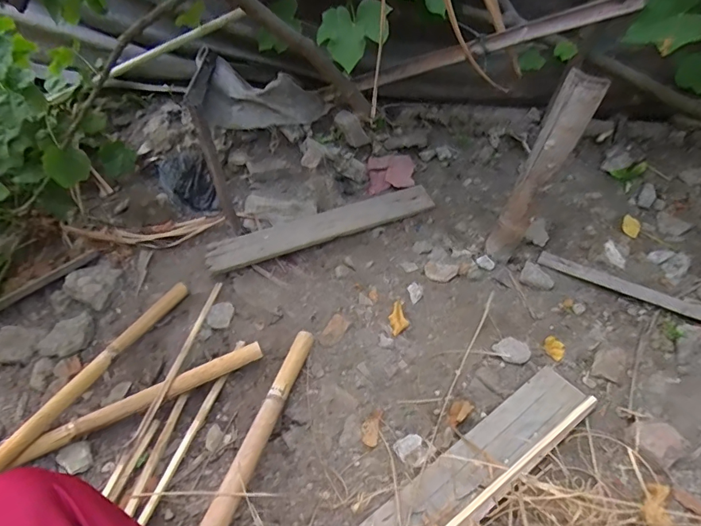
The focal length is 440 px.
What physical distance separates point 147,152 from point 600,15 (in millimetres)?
1134

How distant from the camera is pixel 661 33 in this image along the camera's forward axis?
84.9 centimetres

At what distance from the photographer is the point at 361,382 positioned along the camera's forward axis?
0.880 meters

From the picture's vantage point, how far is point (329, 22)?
0.854 metres

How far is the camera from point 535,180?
35.03 inches

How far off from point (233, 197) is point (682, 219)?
115.3 cm

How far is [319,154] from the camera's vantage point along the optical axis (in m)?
1.244

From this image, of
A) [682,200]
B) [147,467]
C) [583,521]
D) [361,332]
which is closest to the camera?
[583,521]

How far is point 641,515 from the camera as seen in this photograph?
0.702 m

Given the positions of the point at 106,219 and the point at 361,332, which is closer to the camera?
the point at 361,332

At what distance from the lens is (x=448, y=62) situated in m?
1.016

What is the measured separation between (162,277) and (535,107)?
1.103m

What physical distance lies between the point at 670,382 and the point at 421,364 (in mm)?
471

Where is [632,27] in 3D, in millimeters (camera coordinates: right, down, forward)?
(540, -450, 857)

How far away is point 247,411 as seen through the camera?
34.13 inches

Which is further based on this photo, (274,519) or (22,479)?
(274,519)

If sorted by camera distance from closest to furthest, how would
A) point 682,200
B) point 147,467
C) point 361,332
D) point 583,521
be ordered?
point 583,521 → point 147,467 → point 361,332 → point 682,200

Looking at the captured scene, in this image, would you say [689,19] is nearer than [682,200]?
Yes

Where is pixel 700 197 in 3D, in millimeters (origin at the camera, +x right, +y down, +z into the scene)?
(875, -163, 1127)

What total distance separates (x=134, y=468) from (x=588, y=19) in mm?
1168

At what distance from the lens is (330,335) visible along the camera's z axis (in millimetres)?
936

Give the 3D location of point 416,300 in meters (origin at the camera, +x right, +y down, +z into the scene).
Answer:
(0.150, 0.087, 1.010)

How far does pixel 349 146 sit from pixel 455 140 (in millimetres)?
309
